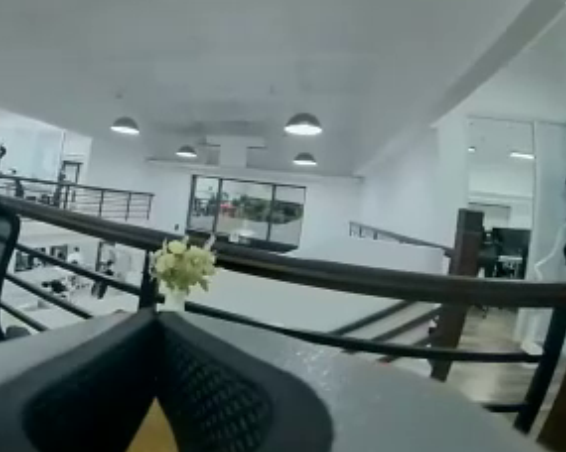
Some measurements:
[request] Does the camera see the spot at pixel (16, 28) at a greater distance than the spot at pixel (308, 84)? (Y/N)
[reply] N
[request] Does the camera see the spot at pixel (4, 46) at a greater distance than the spot at pixel (28, 76)? (Y/N)
[reply] N
[request] Does the camera see the spot at pixel (0, 66) at a greater distance than the spot at pixel (286, 330)? (Y/N)
[reply] Y
[request] If I'm looking through this camera, how far away is the spot at pixel (338, 16) in metres? Just the number.
[reply] 3.27
[request] Please compute the straight-line distance between the spot at pixel (28, 76) and the spot at pixel (338, 16). I need it in metres. Just the number.
[reply] 4.62
